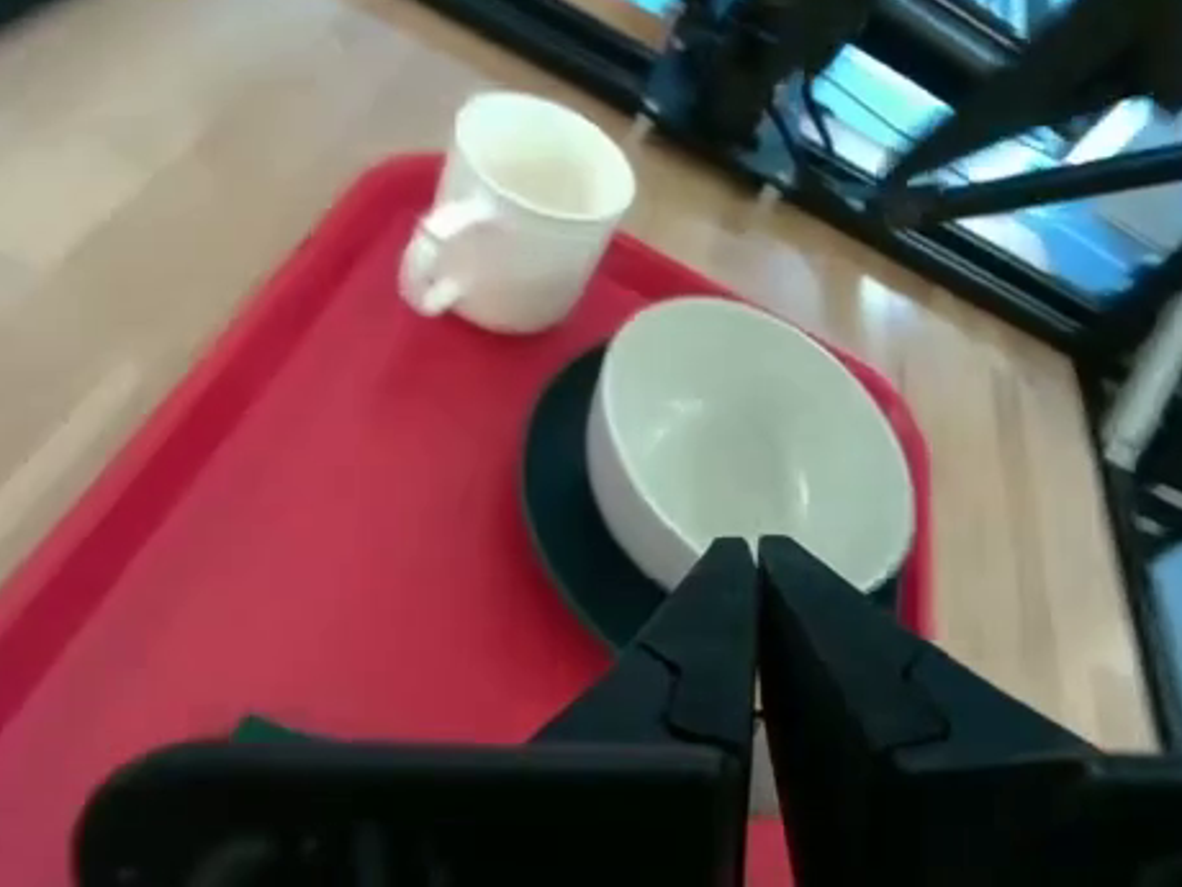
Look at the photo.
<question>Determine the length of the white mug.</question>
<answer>about 117 millimeters</answer>
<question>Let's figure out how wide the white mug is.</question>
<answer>about 80 millimeters</answer>
